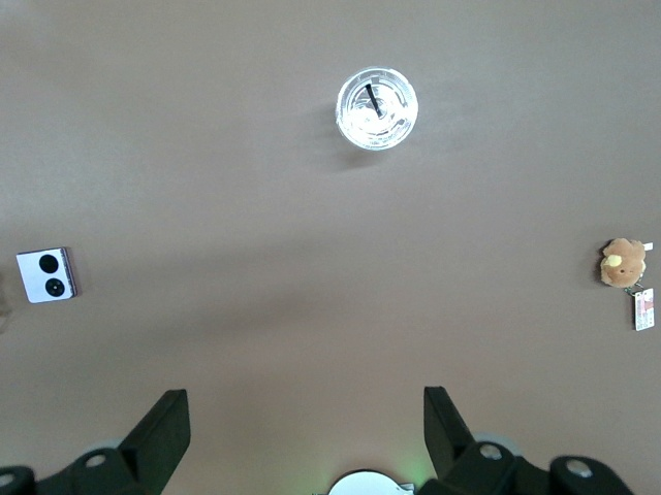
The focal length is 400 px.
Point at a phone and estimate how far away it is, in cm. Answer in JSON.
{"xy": [45, 275], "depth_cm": 64.5}
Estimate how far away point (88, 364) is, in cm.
69.2
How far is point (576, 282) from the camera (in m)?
0.660
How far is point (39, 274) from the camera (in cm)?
64.5
